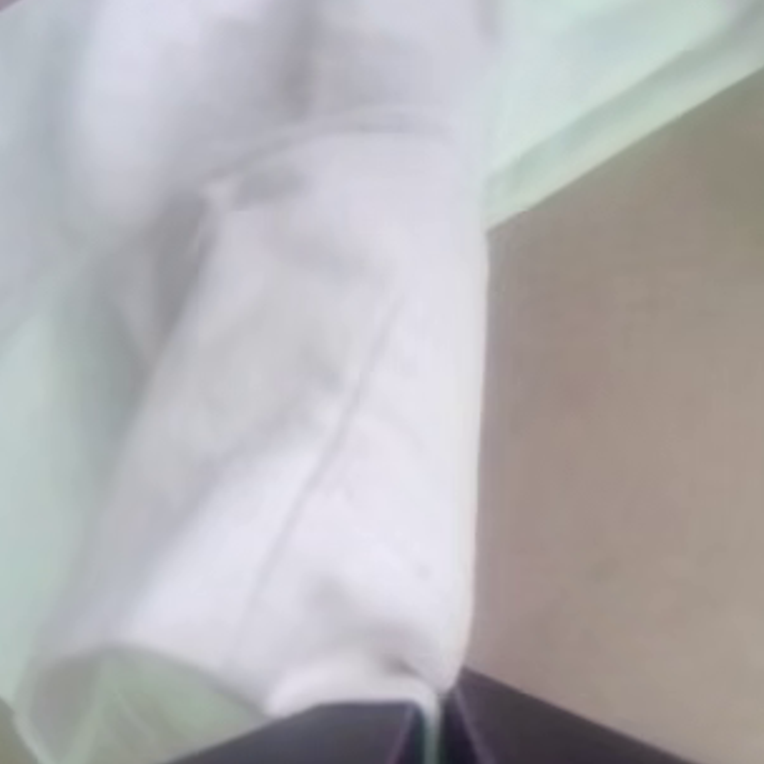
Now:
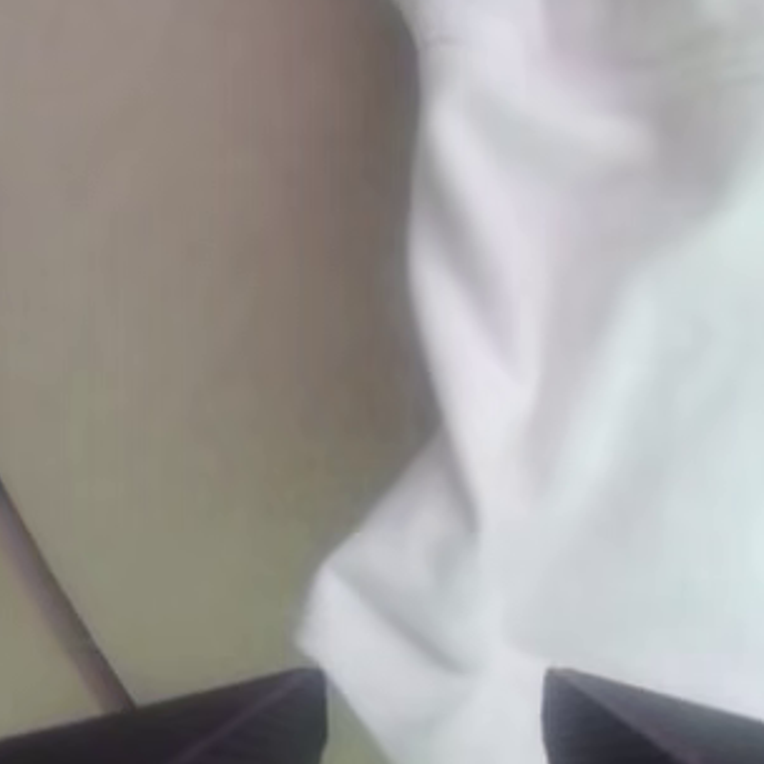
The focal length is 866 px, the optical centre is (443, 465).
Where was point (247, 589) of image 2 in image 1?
out of view
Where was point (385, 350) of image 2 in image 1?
out of view
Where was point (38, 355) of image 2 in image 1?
out of view
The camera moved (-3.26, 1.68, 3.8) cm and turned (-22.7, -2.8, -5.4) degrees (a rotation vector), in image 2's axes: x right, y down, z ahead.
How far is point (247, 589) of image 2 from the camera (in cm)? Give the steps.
In image 1: out of view, so can't triangulate
Depth by eye: about 22.6 cm
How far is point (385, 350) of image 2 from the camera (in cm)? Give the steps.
In image 1: out of view, so can't triangulate
Depth by eye: about 19.3 cm
